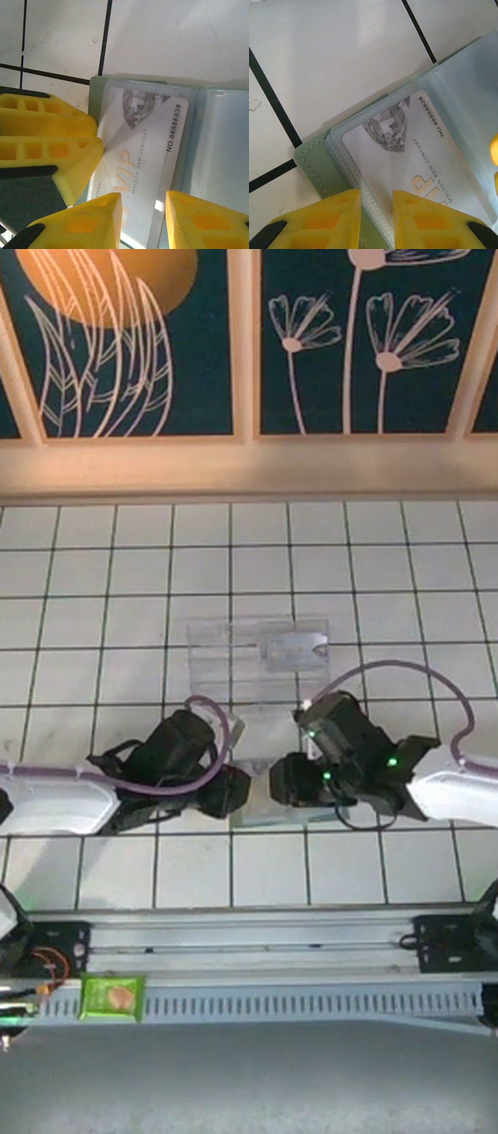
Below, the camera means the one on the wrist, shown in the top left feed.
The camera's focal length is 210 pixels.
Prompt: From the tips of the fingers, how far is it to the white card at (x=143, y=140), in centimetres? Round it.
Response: 3 cm from the fingertips.

